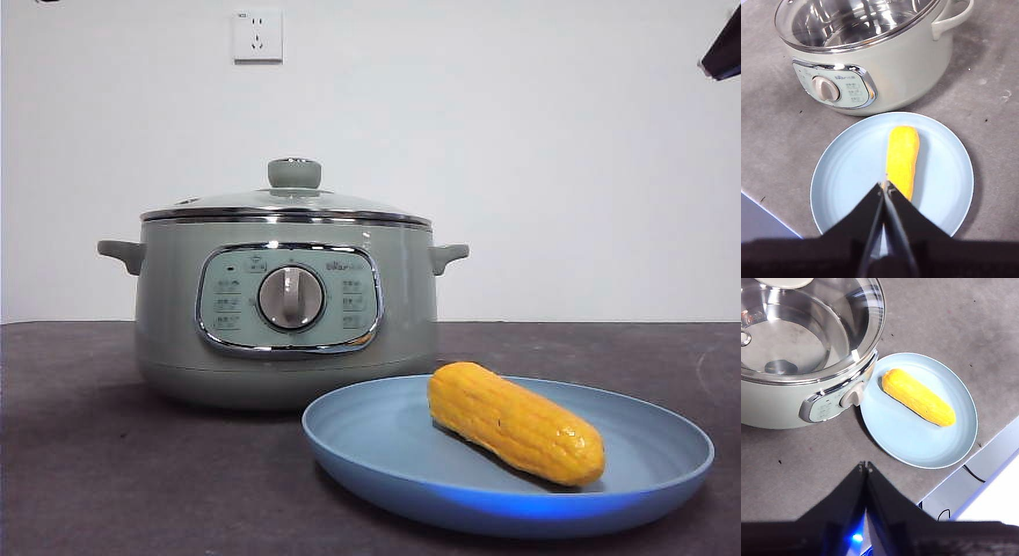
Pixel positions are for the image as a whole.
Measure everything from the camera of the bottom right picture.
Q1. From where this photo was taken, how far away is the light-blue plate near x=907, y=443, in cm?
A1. 40.3

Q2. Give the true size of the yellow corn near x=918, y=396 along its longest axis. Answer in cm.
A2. 13.5

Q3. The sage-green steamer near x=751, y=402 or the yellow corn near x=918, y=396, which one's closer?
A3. sage-green steamer

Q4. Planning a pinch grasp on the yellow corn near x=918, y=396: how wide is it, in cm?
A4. 4.4

